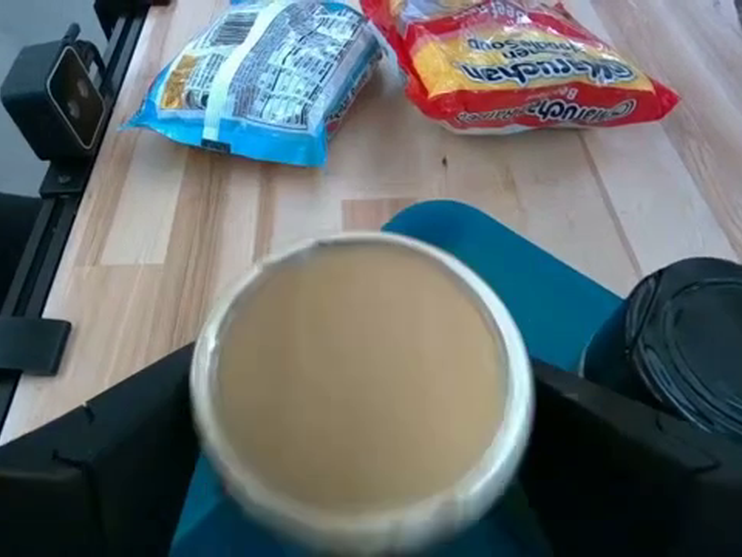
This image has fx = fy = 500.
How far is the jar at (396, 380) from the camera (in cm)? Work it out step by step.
Real size: about 5.5 cm
Opposite edges: (211, 462), (517, 328)
Apparent size = sqrt((517 - 211)^2 + (462 - 328)^2) = 334 px
Depth = focal length * real size / apparent size = 500 * 5.5 / 334 = 8.2 cm
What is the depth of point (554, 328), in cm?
15.3
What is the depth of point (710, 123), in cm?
27.4
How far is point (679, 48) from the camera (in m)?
0.312
